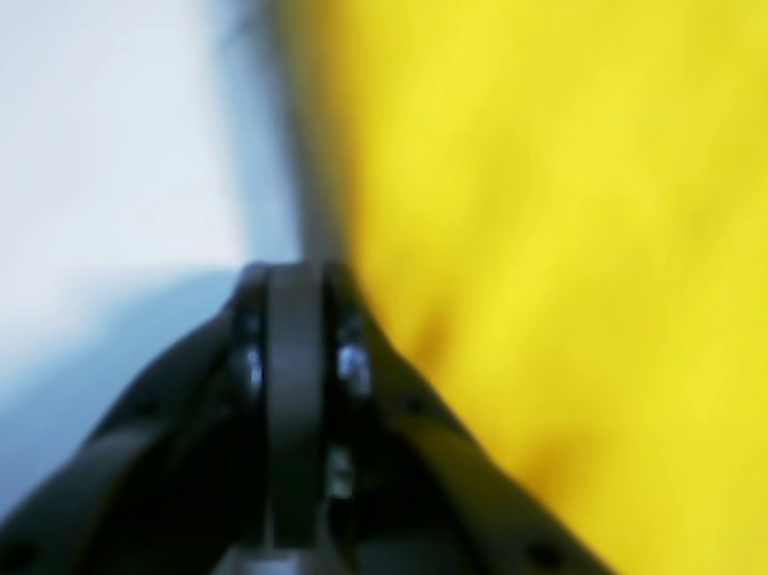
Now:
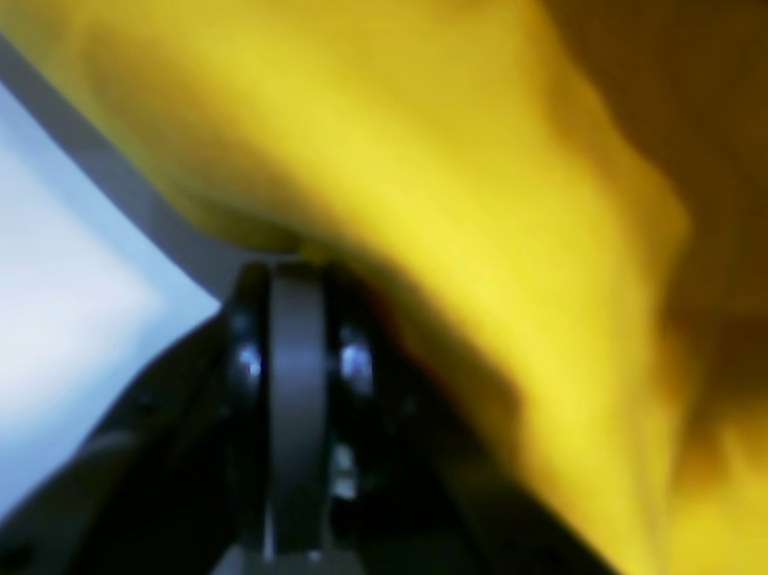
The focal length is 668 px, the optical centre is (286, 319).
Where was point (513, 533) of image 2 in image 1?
on the gripper
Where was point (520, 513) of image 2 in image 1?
on the gripper
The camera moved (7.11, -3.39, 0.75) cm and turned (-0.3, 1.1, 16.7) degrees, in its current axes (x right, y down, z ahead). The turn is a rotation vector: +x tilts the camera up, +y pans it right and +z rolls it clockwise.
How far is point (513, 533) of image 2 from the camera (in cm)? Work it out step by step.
Same point in image 1: it moves with the camera, so can't triangulate
Estimated depth: about 6.6 cm
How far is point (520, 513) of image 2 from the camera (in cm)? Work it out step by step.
Same point in image 1: it moves with the camera, so can't triangulate
Estimated depth: about 6.9 cm
